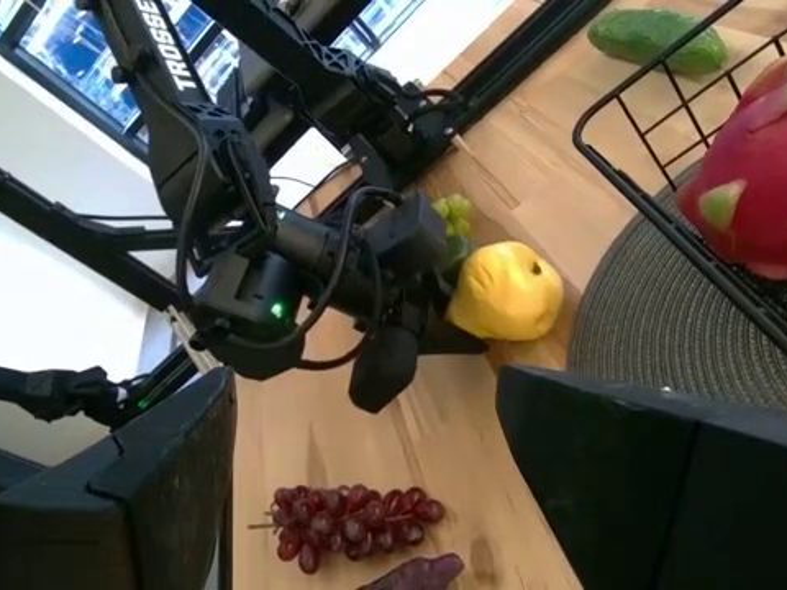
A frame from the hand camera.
Which way does the yellow fruit at <509, 295> have to go in the picture to reach the cucumber? Up or down? Answer: Up
In the picture, would the yellow fruit at <509, 295> be moved right or left to get to the cucumber? Answer: Right
Estimate the width of the yellow fruit at <509, 295>: is it below 3.9 centimeters? (yes/no) Answer: No
